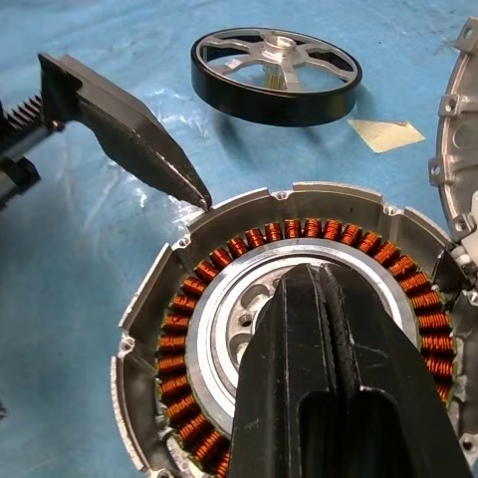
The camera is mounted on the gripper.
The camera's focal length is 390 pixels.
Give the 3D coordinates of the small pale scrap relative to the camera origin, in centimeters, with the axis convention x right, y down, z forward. 5.4, -5.0, 18.5
